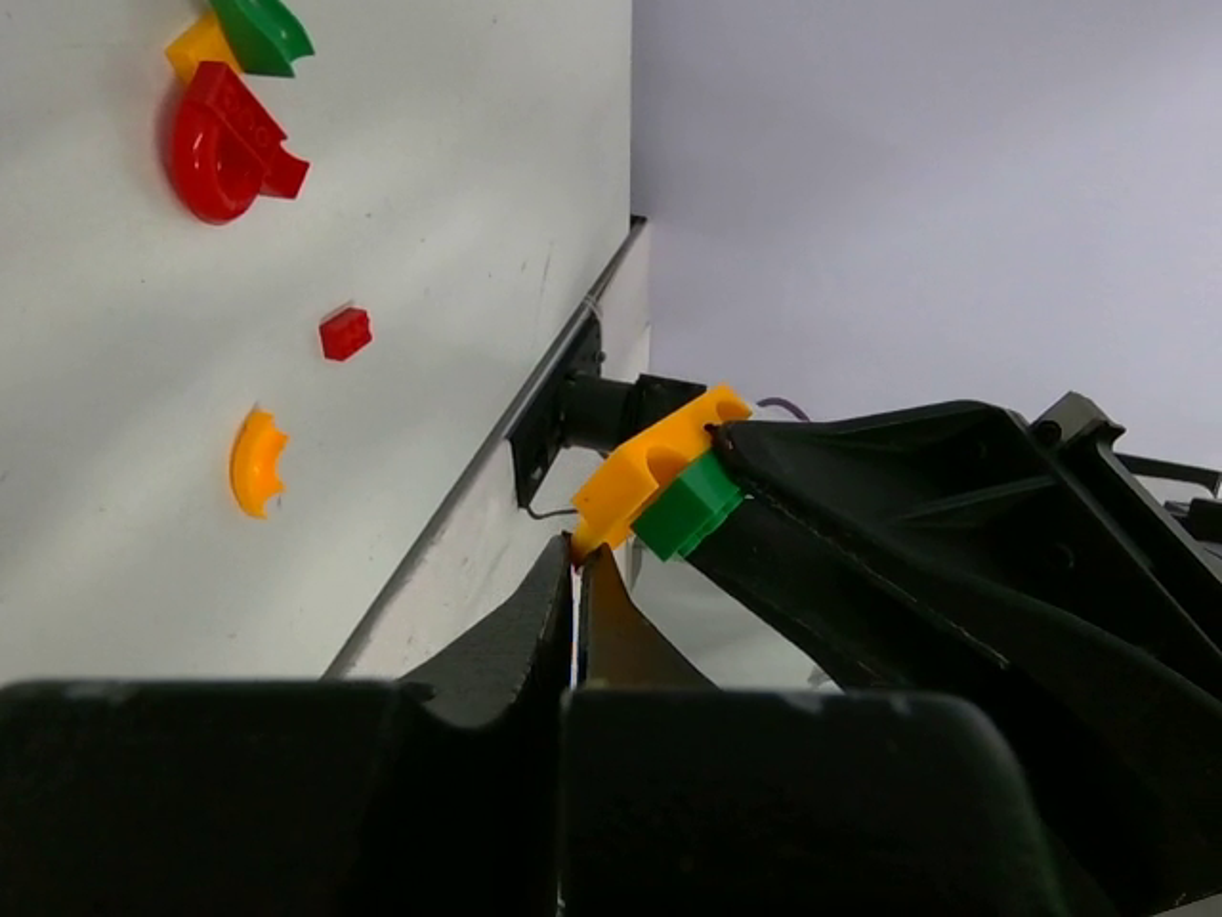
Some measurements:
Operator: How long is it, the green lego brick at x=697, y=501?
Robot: 2.0 centimeters
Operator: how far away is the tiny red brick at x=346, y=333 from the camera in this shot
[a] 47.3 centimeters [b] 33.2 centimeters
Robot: b
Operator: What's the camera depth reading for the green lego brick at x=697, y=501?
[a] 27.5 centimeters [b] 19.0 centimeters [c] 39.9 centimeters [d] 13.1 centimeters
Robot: d
